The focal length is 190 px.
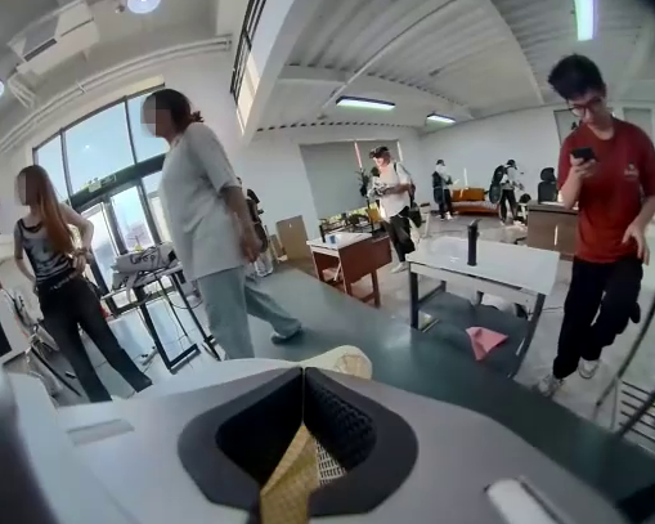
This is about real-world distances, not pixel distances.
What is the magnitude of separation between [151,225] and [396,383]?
14.916ft

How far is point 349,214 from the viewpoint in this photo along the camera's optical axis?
4.735 m

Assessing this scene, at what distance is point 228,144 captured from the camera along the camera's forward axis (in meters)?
3.193

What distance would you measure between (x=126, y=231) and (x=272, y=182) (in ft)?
10.473

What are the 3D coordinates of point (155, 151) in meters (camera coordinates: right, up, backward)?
(-3.332, 2.278, -2.710)

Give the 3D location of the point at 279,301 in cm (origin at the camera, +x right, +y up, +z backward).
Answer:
(-51.8, -43.6, -205.0)

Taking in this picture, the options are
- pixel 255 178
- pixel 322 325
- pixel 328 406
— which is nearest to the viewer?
pixel 328 406

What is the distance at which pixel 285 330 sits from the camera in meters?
1.286

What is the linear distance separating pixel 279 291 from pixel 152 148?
12.772 feet

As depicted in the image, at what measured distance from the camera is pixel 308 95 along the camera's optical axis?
2678mm

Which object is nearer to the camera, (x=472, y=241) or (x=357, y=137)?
(x=472, y=241)

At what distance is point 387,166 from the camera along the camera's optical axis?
2.173 metres

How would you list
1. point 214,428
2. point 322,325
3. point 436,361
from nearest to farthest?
point 214,428 < point 436,361 < point 322,325

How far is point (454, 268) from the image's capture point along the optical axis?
0.846m

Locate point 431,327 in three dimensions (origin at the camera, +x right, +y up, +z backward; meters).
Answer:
(0.709, -0.432, -1.205)

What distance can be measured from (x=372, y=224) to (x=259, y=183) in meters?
2.675

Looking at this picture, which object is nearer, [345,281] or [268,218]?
[345,281]

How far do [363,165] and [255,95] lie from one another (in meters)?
3.317

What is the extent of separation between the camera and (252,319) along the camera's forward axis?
1756 millimetres

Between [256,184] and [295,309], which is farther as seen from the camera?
[256,184]

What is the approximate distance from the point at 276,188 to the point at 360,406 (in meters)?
4.255

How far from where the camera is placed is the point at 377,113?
3.842 metres

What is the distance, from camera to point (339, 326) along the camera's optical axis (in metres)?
1.440
